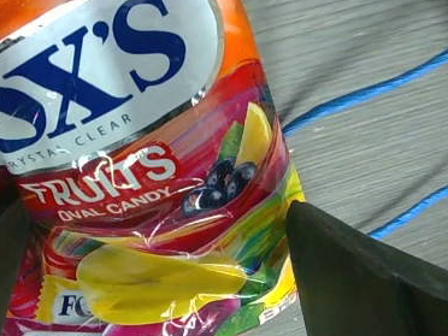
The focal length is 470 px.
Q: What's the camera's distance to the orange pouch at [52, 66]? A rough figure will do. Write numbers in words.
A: nine centimetres
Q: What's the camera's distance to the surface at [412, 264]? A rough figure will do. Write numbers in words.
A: ten centimetres
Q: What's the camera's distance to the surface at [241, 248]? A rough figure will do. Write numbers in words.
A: thirteen centimetres
